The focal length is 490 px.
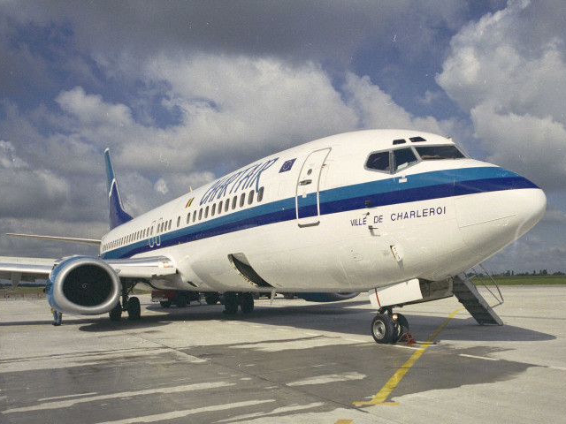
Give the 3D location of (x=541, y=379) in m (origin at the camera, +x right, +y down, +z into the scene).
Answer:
(3.21, 2.08, 6.07)

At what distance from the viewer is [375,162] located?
9006 mm

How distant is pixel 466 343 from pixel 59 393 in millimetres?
7059

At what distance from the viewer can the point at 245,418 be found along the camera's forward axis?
4.70 metres

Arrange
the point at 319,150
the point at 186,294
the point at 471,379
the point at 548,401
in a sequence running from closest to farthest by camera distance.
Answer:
the point at 548,401
the point at 471,379
the point at 319,150
the point at 186,294

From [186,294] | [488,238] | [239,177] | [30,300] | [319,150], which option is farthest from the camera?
[30,300]

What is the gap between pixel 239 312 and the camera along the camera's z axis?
20198mm

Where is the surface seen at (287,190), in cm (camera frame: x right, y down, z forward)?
(10, -46, 1040)

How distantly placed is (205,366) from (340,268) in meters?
3.12

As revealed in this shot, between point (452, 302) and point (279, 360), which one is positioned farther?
point (452, 302)

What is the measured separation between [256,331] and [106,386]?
6.54m

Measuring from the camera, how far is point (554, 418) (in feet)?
14.7

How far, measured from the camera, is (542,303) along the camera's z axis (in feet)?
68.2

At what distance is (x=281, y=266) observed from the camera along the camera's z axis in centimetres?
1052

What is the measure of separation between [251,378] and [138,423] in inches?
85.7

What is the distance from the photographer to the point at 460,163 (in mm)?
8234

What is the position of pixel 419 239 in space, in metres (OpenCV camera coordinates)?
(2.25, 0.46, 8.08)

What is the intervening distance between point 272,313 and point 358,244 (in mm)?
11185

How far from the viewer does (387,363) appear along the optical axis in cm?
739

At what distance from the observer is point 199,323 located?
610 inches

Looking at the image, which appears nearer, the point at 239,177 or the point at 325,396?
the point at 325,396

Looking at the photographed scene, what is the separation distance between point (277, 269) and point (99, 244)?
21.4m

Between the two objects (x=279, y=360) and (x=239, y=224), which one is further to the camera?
(x=239, y=224)
